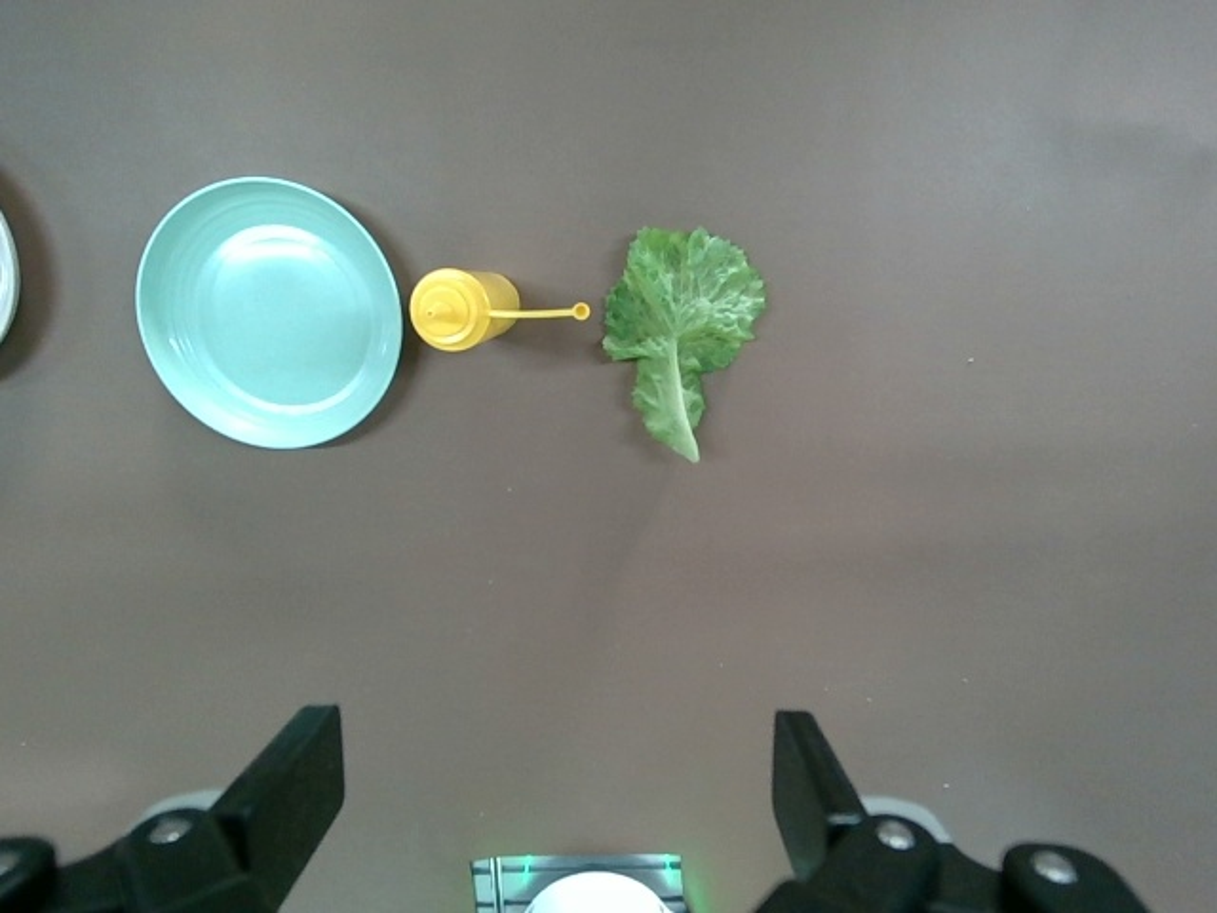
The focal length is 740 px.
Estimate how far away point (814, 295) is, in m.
0.564
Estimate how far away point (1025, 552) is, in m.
0.613
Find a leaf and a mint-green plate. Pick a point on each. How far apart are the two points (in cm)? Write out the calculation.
Leaf: at (687, 299), depth ≈ 54.9 cm
Mint-green plate: at (269, 305), depth ≈ 56.2 cm
Difference across the image ≈ 31.9 cm
Depth difference = 56.2 - 54.9 = 1.3 cm
Distance = sqrt(difference across the image^2 + depth difference^2) = sqrt(31.9^2 + 1.3^2) = 31.9 cm
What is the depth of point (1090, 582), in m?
0.619
